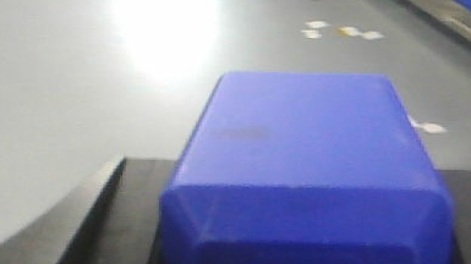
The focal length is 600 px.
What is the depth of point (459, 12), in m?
2.016
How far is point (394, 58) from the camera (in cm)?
206.7
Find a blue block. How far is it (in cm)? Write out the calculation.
Position in the image: (306, 203)
Opposite edges: (162, 234), (450, 234)
Apparent span = 450 − 162 = 288 px
True span ≈ 4.1 cm
Depth = focal length × true span / apparent span = 600 × 4.1 / 288 = 8.5 cm
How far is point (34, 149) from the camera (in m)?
1.673
